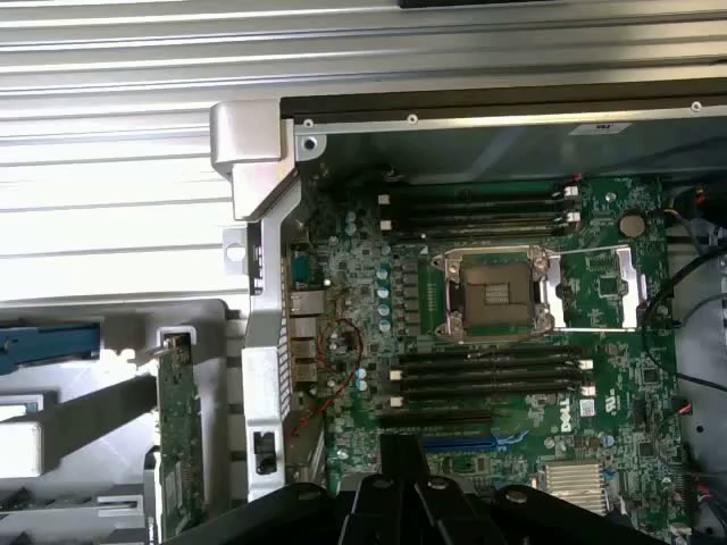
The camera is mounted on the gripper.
- measured depth of the surface at x=483, y=23: 15in.
- range to the surface at x=585, y=291: 14in.
- farthest of the surface at x=187, y=382 and the surface at x=47, y=43: The surface at x=47, y=43.
- the surface at x=485, y=257 z-depth: 14in.
- the surface at x=387, y=383 depth estimate: 14in.
- the surface at x=446, y=266 camera range: 14in.
